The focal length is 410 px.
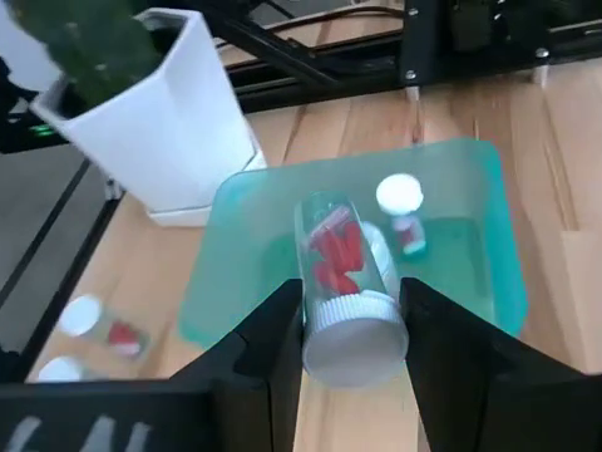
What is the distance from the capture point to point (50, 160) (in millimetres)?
2378

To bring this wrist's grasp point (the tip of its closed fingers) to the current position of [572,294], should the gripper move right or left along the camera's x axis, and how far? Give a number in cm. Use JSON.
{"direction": "right", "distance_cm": 14.4}

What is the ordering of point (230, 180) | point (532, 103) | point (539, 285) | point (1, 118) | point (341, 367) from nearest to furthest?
point (341, 367), point (539, 285), point (230, 180), point (532, 103), point (1, 118)

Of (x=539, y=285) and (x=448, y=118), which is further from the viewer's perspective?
(x=448, y=118)

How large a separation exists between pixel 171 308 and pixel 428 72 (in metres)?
0.29

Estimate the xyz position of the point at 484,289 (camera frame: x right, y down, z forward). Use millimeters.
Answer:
(115, 40, 248)

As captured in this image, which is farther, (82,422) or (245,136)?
(245,136)

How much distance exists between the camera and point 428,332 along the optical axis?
0.08 meters

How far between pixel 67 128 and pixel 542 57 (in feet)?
1.17

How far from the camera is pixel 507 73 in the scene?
346 mm

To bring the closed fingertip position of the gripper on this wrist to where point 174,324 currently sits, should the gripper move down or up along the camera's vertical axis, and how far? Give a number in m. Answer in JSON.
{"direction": "down", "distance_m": 0.058}

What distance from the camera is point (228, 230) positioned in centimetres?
28.2

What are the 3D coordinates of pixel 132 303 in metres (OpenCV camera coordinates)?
(-0.142, 0.065, 0.347)

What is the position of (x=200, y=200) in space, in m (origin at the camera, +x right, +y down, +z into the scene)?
(-0.084, -0.022, 0.345)

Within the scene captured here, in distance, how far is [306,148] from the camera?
381 millimetres

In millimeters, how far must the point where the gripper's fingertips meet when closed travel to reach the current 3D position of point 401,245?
169

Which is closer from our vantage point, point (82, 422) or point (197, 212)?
point (82, 422)

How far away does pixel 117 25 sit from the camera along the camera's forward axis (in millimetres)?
276

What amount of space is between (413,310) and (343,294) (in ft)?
0.05

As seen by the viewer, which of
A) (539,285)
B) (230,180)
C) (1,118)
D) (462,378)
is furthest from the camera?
(1,118)

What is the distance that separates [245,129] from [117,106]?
11.1 cm

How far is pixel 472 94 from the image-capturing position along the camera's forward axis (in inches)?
13.64

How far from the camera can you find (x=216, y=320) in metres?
0.25

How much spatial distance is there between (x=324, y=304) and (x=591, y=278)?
0.706 feet

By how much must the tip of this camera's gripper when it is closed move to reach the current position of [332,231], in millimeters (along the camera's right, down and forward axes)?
(-6, -17, 12)

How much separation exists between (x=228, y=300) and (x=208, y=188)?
0.357ft

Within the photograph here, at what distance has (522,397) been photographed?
0.05m
